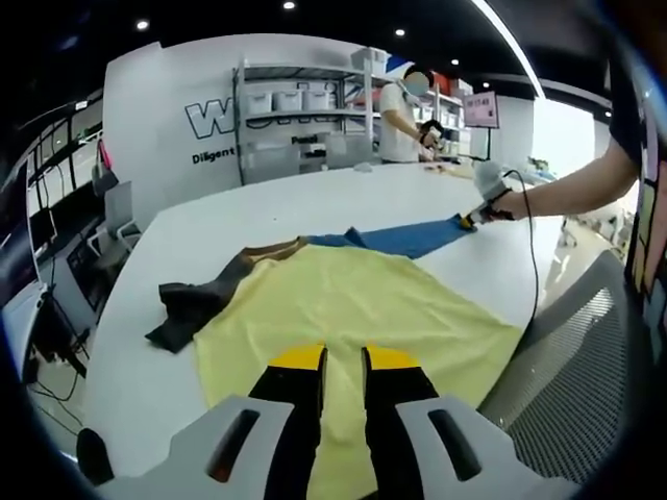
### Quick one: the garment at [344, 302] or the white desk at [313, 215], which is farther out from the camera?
the white desk

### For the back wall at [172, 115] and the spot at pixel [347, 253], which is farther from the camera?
the back wall at [172, 115]

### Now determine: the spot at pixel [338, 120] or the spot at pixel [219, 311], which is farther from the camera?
the spot at pixel [338, 120]

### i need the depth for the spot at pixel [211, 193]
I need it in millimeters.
approximately 2277 millimetres

